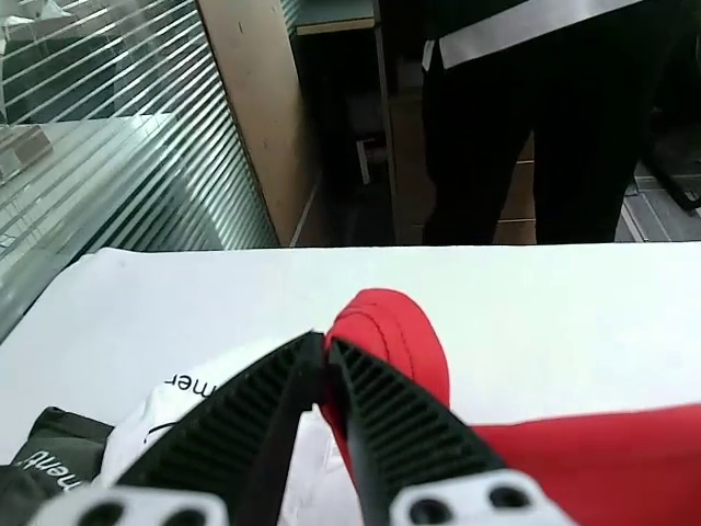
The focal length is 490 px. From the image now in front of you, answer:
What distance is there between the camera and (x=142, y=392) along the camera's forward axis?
0.460 metres

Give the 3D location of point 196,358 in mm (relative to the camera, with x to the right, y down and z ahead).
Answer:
(-150, 93, 483)

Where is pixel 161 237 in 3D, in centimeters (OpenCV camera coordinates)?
(-37.9, -5.2, 99.3)

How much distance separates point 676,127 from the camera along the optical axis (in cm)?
183.1

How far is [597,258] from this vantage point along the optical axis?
52.1 centimetres

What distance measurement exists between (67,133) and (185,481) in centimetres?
86.5

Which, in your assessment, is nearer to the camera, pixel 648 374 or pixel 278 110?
pixel 648 374

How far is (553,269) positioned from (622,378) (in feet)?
0.454

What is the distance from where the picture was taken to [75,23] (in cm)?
82.5

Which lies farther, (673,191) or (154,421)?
(673,191)

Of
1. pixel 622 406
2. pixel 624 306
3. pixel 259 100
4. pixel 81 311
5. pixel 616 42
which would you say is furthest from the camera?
pixel 259 100

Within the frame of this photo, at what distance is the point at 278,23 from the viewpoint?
1495 millimetres

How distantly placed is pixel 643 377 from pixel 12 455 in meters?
0.542

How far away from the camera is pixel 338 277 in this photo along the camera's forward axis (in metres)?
0.545

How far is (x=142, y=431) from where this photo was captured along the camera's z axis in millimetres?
385

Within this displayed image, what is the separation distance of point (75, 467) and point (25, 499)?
37mm

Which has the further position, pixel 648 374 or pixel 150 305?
pixel 150 305

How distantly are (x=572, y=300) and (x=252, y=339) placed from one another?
12.41 inches

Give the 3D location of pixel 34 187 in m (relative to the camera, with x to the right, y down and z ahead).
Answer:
(-0.475, -0.113, 0.745)

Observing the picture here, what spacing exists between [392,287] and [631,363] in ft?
0.744

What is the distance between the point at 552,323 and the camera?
464 millimetres

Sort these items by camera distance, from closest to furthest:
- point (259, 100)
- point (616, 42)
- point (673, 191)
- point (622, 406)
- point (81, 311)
point (622, 406)
point (81, 311)
point (616, 42)
point (259, 100)
point (673, 191)

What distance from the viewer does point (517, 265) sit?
1.726 feet
